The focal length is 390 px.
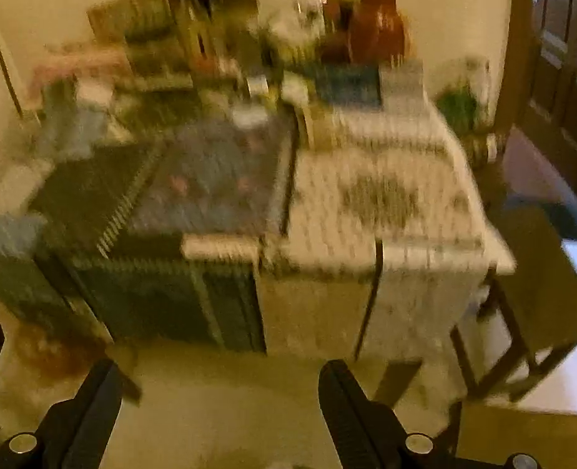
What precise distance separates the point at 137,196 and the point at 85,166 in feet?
0.502

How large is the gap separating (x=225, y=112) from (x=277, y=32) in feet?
0.846

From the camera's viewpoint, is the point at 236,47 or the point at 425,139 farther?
the point at 236,47

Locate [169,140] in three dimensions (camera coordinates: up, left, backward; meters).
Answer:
(0.150, 0.180, -0.566)

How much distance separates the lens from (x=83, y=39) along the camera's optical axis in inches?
35.72

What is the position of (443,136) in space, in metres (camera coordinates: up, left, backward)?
(0.151, -0.240, -0.541)

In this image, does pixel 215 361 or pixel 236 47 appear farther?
pixel 215 361

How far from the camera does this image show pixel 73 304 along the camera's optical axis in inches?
19.43

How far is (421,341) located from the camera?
47.3 cm

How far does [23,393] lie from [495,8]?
1.730 metres

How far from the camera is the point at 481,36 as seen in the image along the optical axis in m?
0.838

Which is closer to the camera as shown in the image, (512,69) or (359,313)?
(359,313)

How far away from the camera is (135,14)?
2.742 feet

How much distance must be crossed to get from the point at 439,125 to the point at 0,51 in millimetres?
1259

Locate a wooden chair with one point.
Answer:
(551, 434)

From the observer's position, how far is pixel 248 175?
48.7cm

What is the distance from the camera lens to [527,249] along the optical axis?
729 mm

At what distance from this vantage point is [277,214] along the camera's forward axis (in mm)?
431
